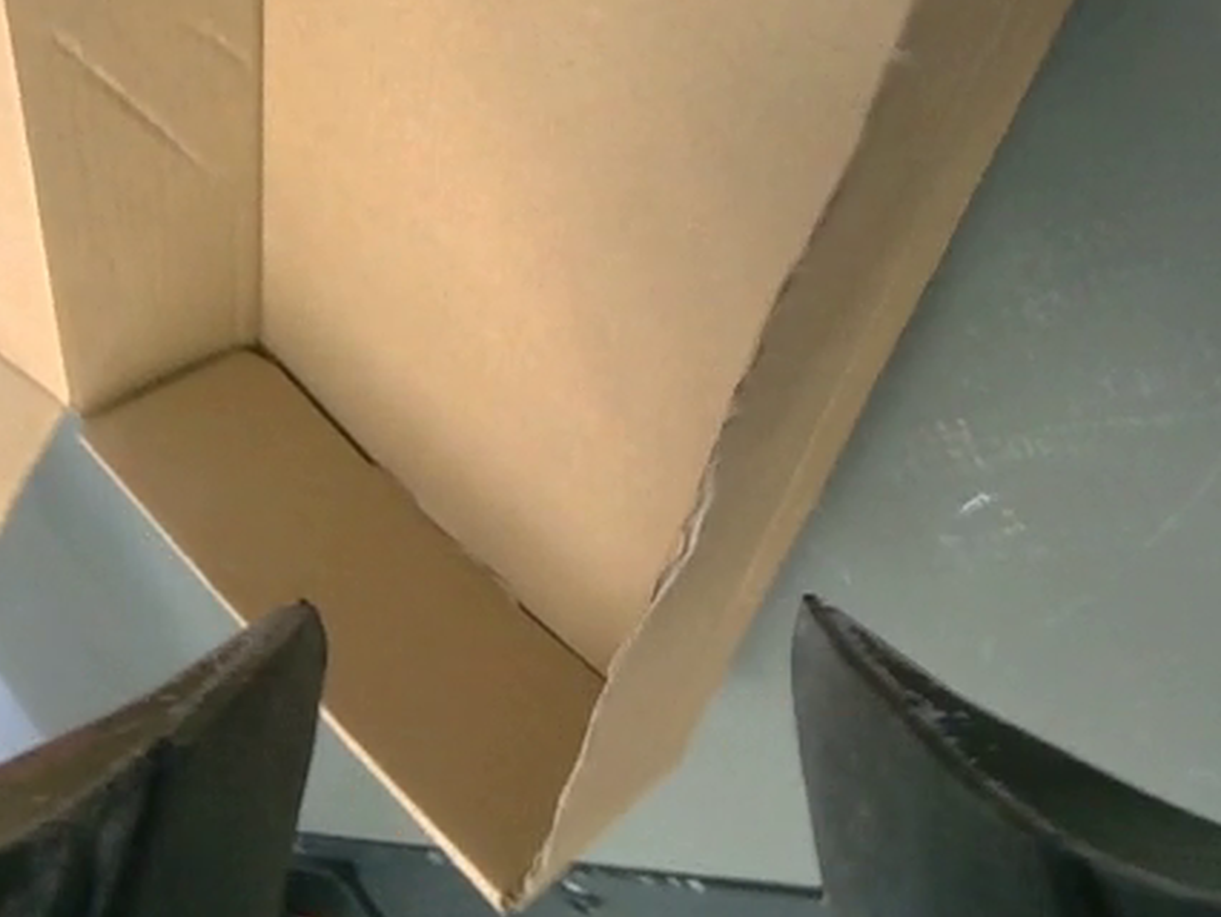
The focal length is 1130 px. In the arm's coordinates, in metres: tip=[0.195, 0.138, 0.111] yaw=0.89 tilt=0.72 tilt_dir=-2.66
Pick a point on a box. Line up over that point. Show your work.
Box: pixel (528, 150)
Going straight down, the gripper lands at: (887, 351)
Error right in the picture: about -0.085 m
Error up in the picture: about 0.020 m
Picture right, in the arm's axes = (cos(yaw), sin(yaw)) = (cos(0.89), sin(0.89)) = (0.629, 0.777)
Picture up, in the arm's axes = (-sin(yaw), cos(yaw)) = (-0.777, 0.629)
Move = error right * picture right + error up * picture up = -0.085 * (0.629, 0.777) + 0.020 * (-0.777, 0.629) = (-0.069, -0.053) m
Goal = tip + move = (0.195, 0.138) + (-0.069, -0.053) = (0.126, 0.085) m
Length of the move = sqrt((-0.069)^2 + (-0.053)^2) = 0.087 m
Already lined up (within 0.02 m)? 0.087 >= 0.02, so no
